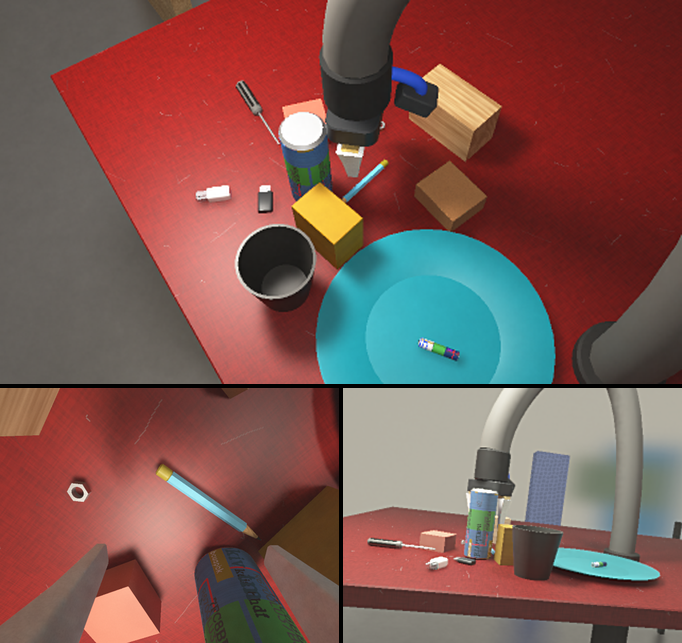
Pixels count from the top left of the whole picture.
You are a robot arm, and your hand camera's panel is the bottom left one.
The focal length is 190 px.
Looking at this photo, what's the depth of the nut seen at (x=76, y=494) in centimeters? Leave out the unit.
14.1
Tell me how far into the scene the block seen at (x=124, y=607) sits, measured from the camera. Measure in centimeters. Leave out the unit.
14.6
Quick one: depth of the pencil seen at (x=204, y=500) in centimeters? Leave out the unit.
13.7
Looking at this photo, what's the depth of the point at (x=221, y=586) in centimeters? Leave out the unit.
12.3
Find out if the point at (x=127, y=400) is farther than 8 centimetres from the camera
yep
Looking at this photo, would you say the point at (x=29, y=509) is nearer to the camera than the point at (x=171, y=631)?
yep
